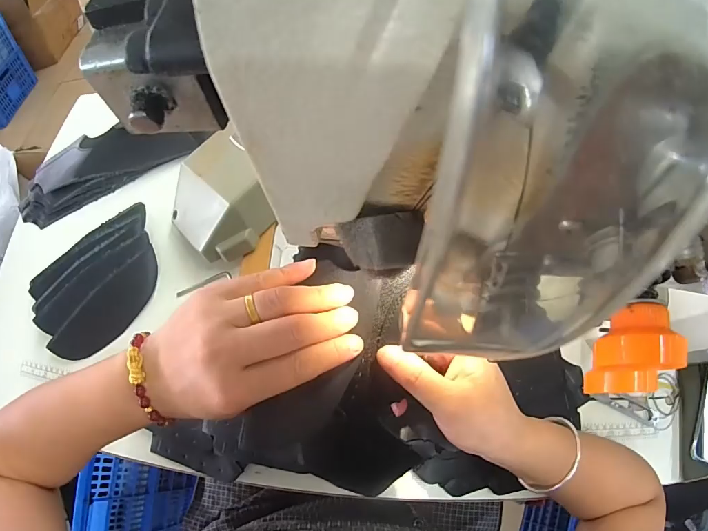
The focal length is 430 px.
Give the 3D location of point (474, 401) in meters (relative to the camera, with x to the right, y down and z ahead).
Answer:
(0.072, 0.081, 0.236)

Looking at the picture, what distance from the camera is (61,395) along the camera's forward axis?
9.09 inches

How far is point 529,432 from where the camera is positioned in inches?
10.07

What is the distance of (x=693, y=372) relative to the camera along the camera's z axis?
1.323 feet

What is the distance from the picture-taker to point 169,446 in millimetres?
380

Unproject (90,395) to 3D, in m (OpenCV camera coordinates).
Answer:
(-0.177, 0.083, 0.233)

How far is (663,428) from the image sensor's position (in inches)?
15.33

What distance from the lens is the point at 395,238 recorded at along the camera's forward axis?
0.12 m

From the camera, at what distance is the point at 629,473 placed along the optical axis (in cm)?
28.7

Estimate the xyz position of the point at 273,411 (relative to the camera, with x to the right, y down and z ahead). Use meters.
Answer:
(-0.048, 0.086, 0.239)

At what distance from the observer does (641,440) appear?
38.7 centimetres

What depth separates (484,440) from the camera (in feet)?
0.79
